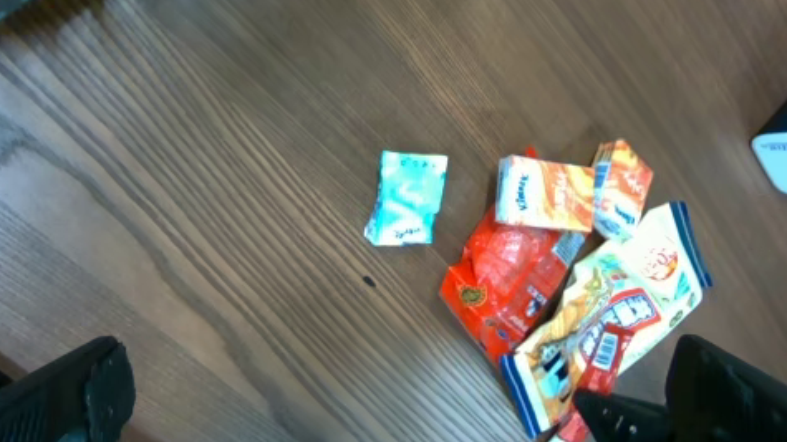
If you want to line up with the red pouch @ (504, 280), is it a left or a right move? The answer is right.
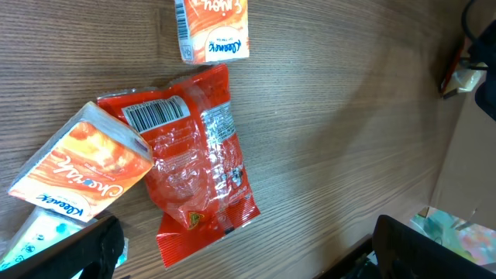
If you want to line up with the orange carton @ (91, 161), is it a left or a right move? The answer is left.
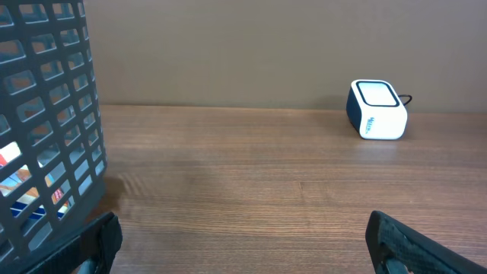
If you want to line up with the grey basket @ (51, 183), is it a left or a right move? The answer is left.
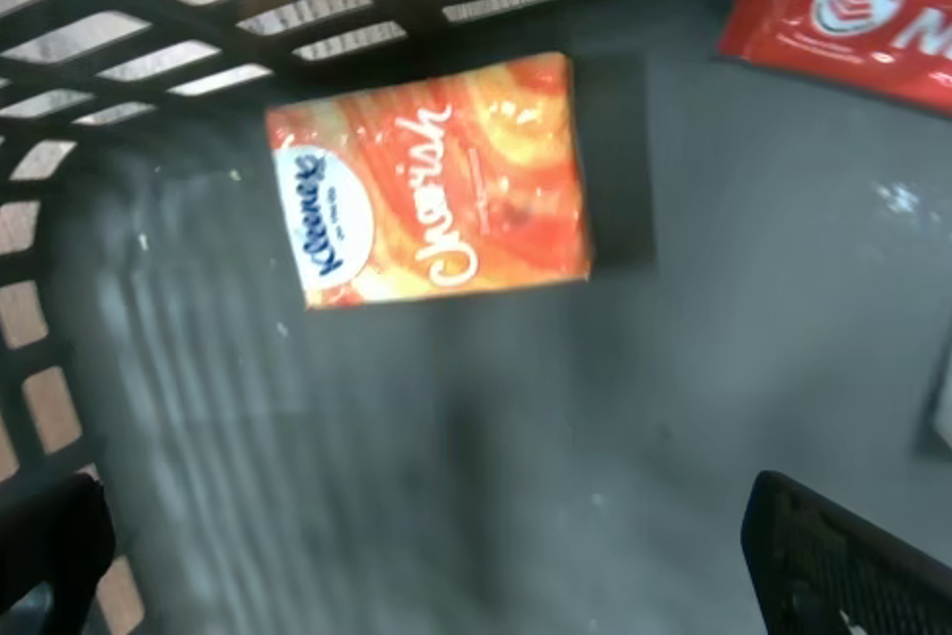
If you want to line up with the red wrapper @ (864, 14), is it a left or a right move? The answer is right.
